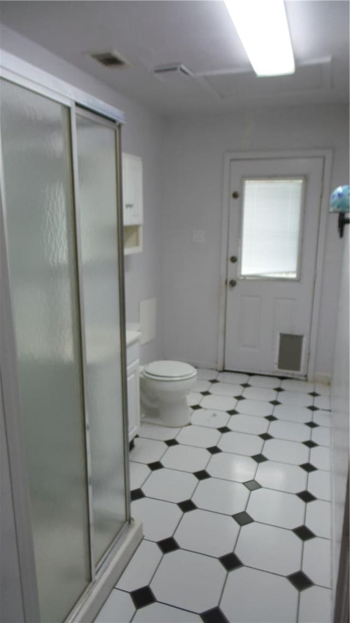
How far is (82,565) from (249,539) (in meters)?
0.94

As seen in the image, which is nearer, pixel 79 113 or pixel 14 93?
pixel 14 93

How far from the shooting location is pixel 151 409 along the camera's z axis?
3586 mm

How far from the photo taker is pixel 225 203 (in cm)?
431

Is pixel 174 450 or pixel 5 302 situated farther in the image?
pixel 174 450

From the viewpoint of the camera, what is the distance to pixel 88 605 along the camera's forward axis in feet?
5.72

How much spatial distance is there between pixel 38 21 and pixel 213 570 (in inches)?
111

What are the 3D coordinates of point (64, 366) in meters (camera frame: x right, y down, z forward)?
(-0.39, 0.19, 1.52)

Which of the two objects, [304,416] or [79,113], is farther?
[304,416]

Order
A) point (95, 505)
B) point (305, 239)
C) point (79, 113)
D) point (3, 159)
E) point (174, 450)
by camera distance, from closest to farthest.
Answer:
point (3, 159)
point (79, 113)
point (95, 505)
point (174, 450)
point (305, 239)

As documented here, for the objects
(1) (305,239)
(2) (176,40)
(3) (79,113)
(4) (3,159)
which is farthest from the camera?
(1) (305,239)

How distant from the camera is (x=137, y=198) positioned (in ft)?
11.0

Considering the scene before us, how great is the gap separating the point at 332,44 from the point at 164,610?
3038mm

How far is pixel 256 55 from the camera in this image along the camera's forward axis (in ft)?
8.19

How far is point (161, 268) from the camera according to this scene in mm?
4598

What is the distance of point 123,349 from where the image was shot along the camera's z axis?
1.99m

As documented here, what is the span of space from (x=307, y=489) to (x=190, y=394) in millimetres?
1572

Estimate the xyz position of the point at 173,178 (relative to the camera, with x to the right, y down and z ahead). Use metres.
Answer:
(-0.01, -1.37, 4.46)

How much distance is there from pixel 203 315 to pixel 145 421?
1.49 m

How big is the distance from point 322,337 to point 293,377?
0.52 meters

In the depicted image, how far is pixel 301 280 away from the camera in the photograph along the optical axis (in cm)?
422

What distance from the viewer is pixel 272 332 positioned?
4.43m

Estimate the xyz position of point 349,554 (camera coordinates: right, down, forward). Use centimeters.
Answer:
(52, 73, 130)
